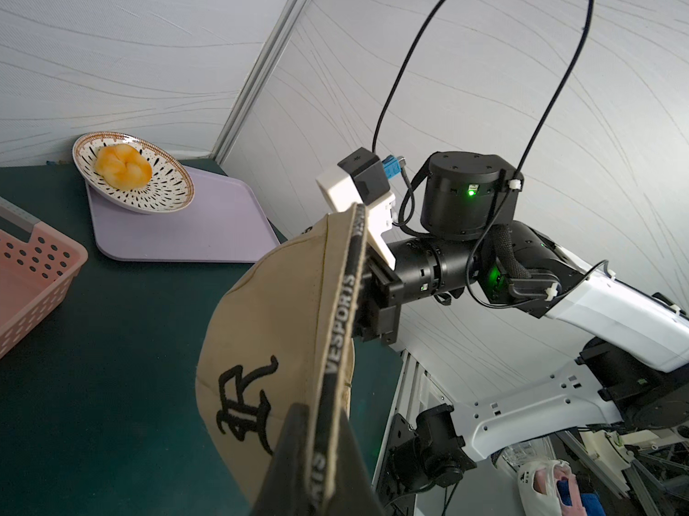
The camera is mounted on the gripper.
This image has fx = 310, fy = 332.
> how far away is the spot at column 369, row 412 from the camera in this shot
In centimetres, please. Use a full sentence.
In camera coordinates, the spot at column 369, row 412 has a depth of 60.5 cm.
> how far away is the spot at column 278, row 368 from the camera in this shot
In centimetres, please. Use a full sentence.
In camera coordinates, the spot at column 278, row 368 has a depth of 11.0 cm.
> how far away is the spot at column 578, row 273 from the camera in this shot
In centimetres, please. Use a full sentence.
In camera coordinates, the spot at column 578, row 273 has a depth of 30.9 cm.
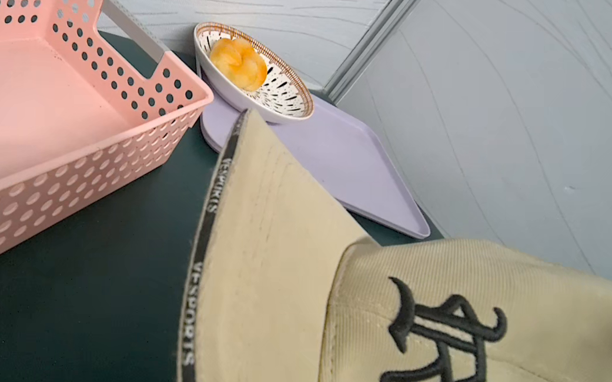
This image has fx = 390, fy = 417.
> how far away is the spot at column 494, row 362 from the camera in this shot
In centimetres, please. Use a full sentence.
In camera coordinates, the spot at column 494, row 362 has a depth of 20.7 cm.
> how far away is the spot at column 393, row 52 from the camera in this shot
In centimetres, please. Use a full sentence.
In camera coordinates, the spot at column 393, row 52 has a depth of 82.7 cm.
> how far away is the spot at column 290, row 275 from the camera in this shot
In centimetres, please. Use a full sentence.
In camera coordinates, the spot at column 290, row 275 has a depth of 17.1 cm.
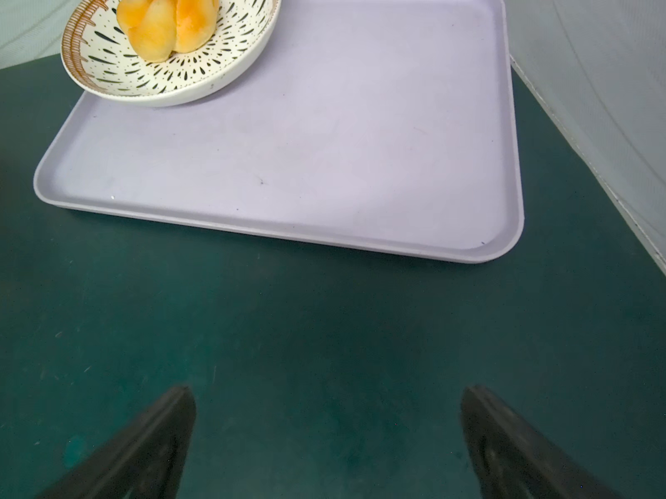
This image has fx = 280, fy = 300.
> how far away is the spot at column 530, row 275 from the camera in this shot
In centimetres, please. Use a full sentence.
In camera coordinates, the spot at column 530, row 275 has a depth of 20.0 cm.
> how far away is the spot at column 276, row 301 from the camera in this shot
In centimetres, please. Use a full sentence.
In camera coordinates, the spot at column 276, row 301 has a depth of 19.7 cm.
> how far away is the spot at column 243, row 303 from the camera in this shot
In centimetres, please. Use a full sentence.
In camera coordinates, the spot at column 243, row 303 has a depth of 19.7 cm.
